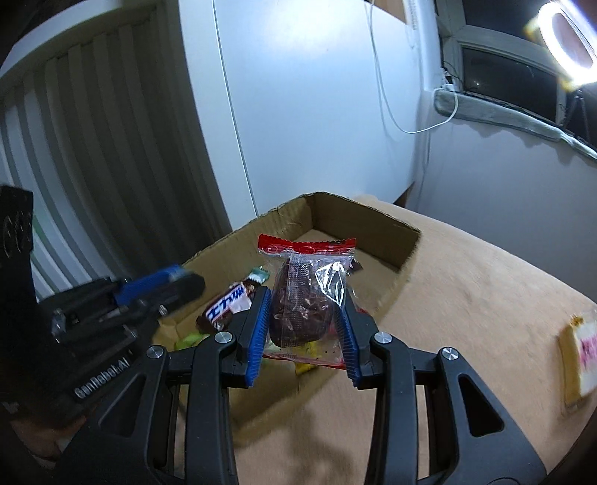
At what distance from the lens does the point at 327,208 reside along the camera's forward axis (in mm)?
306

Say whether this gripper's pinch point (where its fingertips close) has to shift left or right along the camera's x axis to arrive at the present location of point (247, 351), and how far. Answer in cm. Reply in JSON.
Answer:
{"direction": "left", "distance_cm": 1.9}

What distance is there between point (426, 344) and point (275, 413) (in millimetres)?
153

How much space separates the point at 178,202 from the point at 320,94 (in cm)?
26.6

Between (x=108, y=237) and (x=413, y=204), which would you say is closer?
(x=108, y=237)

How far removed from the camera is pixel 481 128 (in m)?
0.450

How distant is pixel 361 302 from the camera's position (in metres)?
0.229

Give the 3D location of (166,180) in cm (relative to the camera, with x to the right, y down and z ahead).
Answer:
(-19.6, -8.3, 29.3)

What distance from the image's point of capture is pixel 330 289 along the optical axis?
10.5cm

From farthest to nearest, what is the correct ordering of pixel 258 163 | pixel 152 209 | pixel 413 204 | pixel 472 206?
pixel 413 204 → pixel 472 206 → pixel 152 209 → pixel 258 163

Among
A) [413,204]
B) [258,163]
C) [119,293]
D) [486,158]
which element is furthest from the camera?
[413,204]

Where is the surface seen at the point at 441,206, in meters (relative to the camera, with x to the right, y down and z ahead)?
(0.490, -0.103, 0.685)

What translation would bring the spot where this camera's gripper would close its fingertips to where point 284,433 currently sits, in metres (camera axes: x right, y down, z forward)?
(-0.013, 0.122, 0.006)

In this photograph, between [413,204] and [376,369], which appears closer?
[376,369]

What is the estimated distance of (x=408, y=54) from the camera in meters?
0.409

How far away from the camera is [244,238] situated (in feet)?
0.871

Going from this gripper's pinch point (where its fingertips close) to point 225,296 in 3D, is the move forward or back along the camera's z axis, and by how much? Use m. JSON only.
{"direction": "forward", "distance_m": 0.097}

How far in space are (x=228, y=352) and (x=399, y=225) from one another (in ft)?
0.711

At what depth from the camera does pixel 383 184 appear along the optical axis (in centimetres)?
53.3

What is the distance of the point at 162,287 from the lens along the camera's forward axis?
0.125 m

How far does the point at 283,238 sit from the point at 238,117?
0.537 feet

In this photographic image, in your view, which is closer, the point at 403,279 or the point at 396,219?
the point at 403,279

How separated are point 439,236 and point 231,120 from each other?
0.311 meters

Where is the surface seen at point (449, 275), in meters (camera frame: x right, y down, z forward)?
(0.185, 0.048, 0.239)

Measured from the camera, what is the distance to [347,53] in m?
0.279

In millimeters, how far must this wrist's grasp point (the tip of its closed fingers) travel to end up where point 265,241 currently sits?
39

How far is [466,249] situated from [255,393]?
12.48 inches
